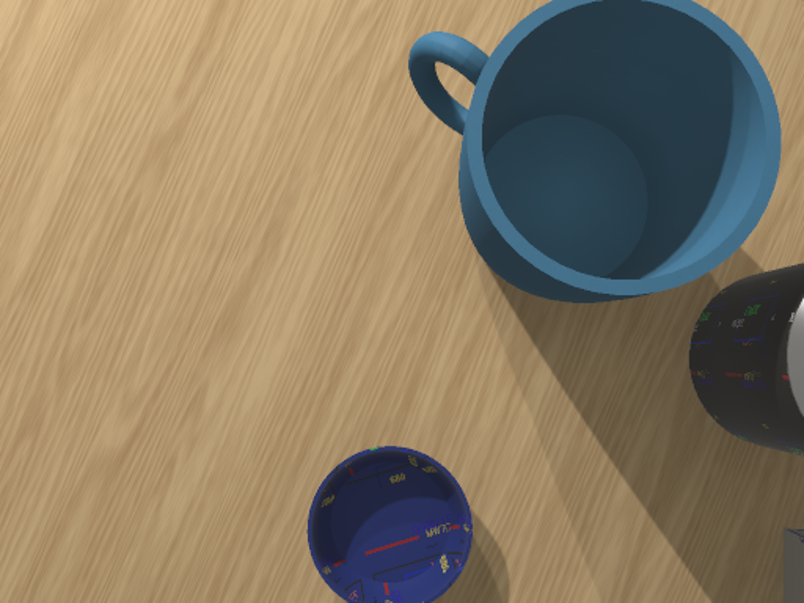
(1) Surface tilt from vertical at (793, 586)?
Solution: 0 degrees
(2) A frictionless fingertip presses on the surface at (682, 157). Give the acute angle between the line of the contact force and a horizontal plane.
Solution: 4 degrees
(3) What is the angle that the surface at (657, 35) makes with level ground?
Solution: 89 degrees
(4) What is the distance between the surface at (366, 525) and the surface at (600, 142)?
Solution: 7.5 inches
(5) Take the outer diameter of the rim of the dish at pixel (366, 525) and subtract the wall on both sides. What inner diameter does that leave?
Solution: 2.5 inches
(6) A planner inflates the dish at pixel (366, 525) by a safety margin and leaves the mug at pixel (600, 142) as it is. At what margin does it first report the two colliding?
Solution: 3.0 inches
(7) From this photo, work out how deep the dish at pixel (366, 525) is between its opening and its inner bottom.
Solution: 0.7 inches
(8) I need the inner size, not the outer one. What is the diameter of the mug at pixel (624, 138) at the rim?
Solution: 3.4 inches
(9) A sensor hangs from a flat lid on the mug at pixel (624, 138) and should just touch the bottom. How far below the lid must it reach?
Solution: 4.4 inches
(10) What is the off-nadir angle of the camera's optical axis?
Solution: 4 degrees
